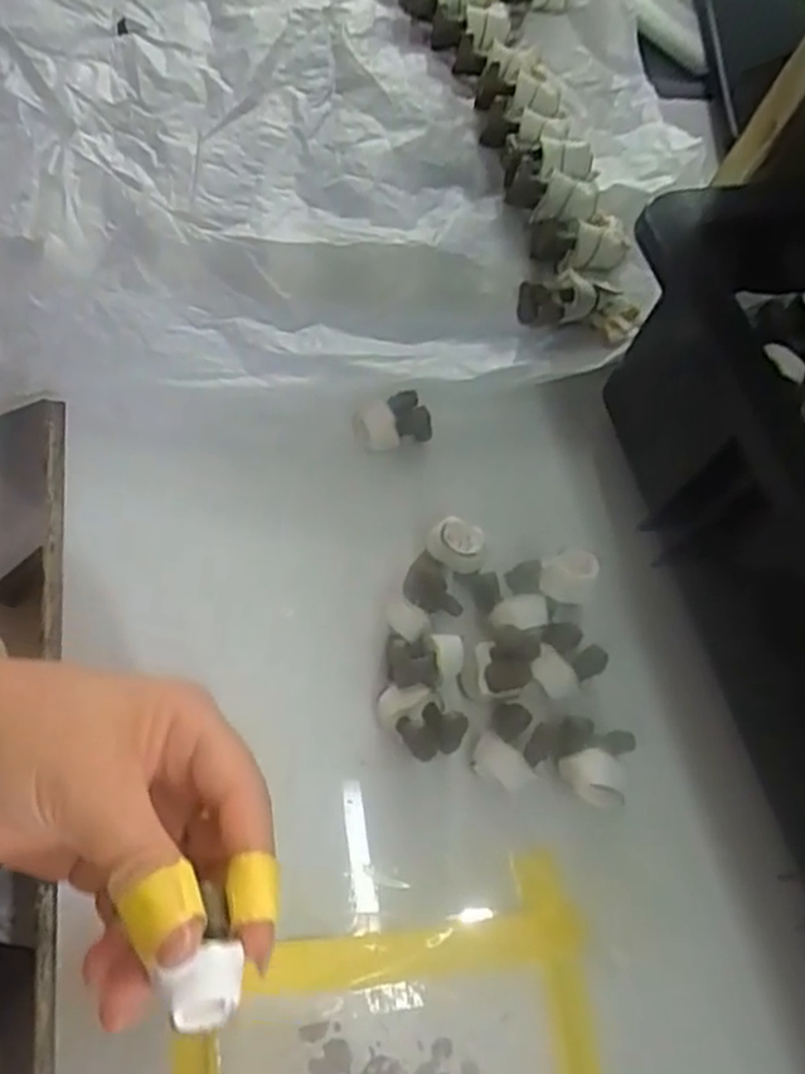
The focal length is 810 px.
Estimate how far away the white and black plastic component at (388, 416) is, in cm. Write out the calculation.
Endpoints: (355, 429), (429, 412)
True span ≈ 3.2 cm
Span in the image = √((429 - 355)² + (429 - 412)²) = 76 px
Distance = focal length · true span / span in the image = 810 · 3.2 / 76 = 34.1 cm
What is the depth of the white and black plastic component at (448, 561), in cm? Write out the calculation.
Endpoints: (466, 521), (426, 613)
True span ≈ 3.9 cm
Span in the image = √((466 - 426)² + (613 - 521)²) = 100 px
Distance = focal length · true span / span in the image = 810 · 3.9 / 100 = 31.6 cm
